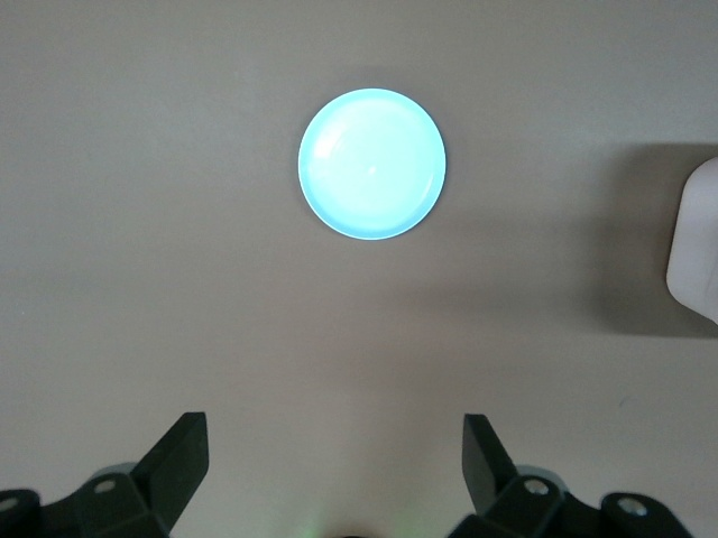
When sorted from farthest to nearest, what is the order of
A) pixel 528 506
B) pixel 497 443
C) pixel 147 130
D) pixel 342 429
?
pixel 342 429 → pixel 147 130 → pixel 497 443 → pixel 528 506

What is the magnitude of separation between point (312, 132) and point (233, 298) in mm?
252

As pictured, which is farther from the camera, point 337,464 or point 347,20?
point 337,464

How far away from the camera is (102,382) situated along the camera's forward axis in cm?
64.9

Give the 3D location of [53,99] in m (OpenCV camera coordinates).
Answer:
(-0.400, -0.226, 0.558)

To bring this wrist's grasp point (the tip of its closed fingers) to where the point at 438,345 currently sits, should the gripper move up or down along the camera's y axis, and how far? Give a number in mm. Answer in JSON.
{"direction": "down", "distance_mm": 40}

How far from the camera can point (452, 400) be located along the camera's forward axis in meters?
0.637

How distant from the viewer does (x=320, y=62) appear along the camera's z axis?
537mm

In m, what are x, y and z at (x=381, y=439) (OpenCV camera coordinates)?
(0.029, 0.251, 0.656)

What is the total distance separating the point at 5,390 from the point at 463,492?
2.368ft

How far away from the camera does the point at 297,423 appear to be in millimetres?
654

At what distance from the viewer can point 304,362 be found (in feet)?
2.071

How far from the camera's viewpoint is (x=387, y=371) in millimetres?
630

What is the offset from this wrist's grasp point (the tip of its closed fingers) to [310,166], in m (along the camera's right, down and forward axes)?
(-0.056, -0.199, 0.391)

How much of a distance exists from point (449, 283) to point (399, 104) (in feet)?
0.790

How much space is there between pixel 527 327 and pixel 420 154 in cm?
28.3

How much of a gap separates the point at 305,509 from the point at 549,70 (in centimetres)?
72.3

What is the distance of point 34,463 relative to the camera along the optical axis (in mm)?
686

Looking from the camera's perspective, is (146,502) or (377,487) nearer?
(146,502)

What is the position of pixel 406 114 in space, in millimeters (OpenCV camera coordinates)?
(54, -196, 536)

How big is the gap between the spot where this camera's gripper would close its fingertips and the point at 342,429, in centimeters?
52.0

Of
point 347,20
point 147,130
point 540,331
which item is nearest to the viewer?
point 347,20

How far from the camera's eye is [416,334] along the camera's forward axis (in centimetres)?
61.5

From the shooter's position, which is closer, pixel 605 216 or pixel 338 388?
pixel 605 216

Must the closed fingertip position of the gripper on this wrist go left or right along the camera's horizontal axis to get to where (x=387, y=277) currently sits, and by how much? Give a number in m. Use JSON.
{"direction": "right", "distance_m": 0.045}

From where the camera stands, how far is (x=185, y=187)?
0.578 m

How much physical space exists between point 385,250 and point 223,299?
0.238m
